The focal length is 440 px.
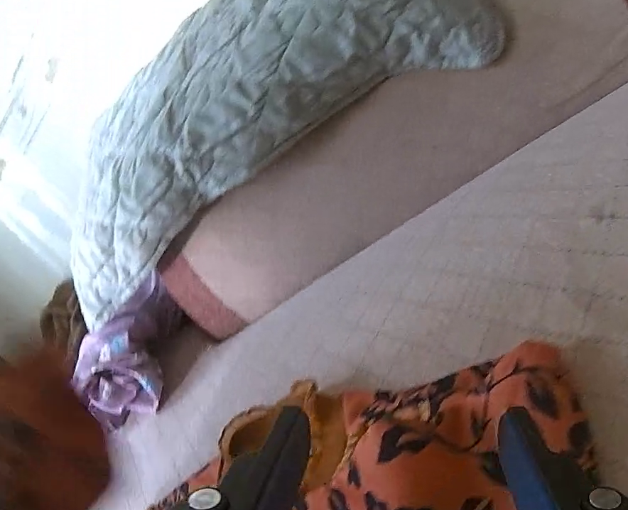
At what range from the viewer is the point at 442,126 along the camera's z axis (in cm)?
41.8

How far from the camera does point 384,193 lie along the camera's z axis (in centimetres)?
46.2

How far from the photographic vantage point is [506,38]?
36.2 centimetres

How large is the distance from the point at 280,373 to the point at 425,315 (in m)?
0.163

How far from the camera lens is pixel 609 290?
0.217m

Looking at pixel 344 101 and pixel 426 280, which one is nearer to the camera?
pixel 426 280

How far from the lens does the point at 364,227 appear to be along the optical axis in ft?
1.582

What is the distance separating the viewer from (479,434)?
203 mm

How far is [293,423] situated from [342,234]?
39.4 cm

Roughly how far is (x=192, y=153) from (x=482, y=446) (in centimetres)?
37.3

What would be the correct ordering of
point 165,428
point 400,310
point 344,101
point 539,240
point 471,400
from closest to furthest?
1. point 471,400
2. point 539,240
3. point 400,310
4. point 344,101
5. point 165,428

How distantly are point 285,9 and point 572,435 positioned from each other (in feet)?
1.401

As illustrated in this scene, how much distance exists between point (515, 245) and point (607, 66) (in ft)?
0.824

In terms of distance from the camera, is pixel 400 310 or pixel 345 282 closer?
pixel 400 310

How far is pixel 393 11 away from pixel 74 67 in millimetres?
625

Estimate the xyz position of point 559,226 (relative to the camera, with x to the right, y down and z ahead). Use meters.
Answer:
(0.182, -0.025, 0.286)

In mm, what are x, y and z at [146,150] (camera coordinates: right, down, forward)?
(-192, -119, 455)

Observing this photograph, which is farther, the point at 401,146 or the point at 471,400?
the point at 401,146

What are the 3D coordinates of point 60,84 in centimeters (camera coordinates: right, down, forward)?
(-50.2, -32.9, 68.1)

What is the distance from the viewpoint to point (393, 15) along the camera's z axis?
0.350 meters

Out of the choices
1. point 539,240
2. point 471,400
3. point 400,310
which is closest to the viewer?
point 471,400

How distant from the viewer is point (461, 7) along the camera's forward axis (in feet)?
1.137

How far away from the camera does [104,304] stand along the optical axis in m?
0.542
